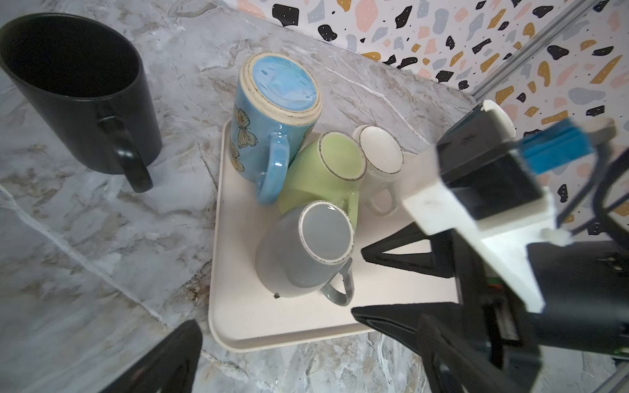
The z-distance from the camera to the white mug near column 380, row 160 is 11 inches.
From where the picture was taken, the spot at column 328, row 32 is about 20 inches away.
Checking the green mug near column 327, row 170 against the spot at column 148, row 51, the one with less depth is the green mug near column 327, row 170.
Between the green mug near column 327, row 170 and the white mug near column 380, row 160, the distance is 4 inches.
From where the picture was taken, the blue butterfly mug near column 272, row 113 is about 8 inches away.
